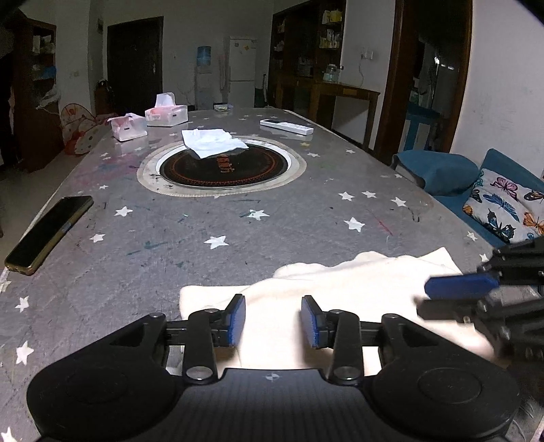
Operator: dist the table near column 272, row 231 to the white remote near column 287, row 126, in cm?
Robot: Best guess: 46.8 cm.
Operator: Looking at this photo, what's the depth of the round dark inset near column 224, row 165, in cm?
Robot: That's 44.2 cm.
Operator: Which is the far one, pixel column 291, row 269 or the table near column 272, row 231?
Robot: The farther one is the table near column 272, row 231.
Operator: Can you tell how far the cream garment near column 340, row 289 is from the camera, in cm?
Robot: I'd say 18.8 cm.
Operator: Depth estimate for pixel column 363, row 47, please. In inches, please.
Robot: 79.0 in or so.
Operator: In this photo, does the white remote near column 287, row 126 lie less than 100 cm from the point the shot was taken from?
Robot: Yes
